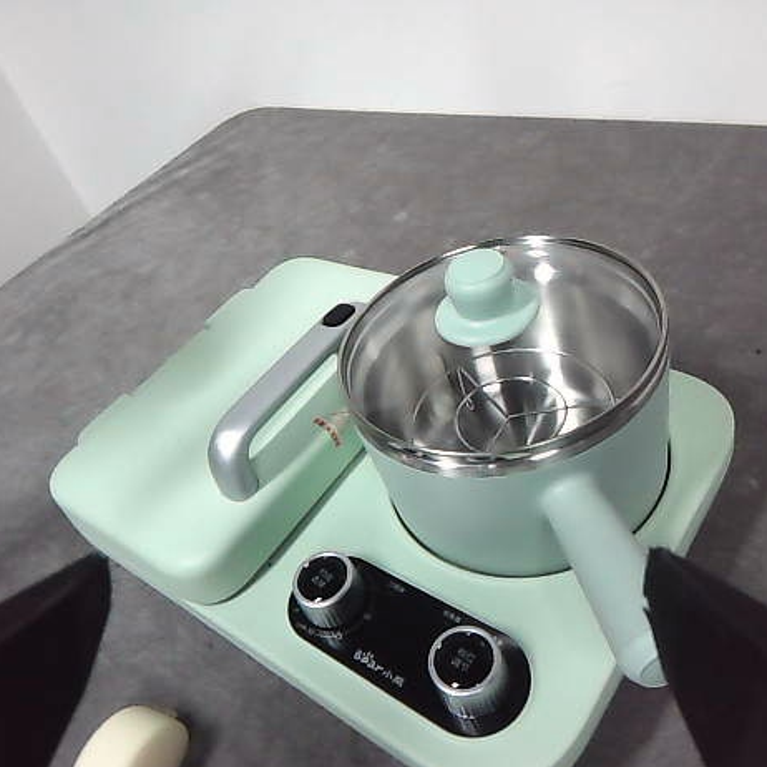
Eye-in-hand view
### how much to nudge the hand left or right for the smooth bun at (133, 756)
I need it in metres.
left by 0.122 metres

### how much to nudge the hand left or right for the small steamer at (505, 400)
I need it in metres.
right by 0.066 metres

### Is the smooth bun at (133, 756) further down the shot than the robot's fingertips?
yes

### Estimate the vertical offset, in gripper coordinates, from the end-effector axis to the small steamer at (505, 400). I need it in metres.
down by 0.069 metres

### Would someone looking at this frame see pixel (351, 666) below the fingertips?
yes

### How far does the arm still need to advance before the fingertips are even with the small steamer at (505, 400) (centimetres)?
about 25.2 centimetres

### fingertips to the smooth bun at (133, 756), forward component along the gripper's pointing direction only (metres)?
about 0.182 metres

